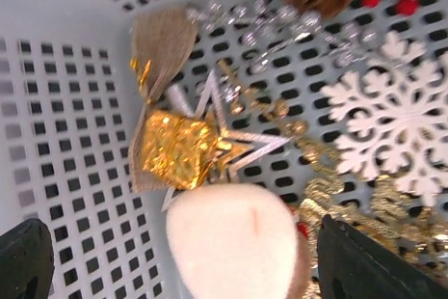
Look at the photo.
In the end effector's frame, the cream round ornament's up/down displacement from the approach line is 8.1 cm down.
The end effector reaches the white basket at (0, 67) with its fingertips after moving 8.9 cm to the left, 1.2 cm up and 9.4 cm forward.
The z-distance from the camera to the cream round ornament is 19.2 cm.
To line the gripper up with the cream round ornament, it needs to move 2.5 cm to the right.
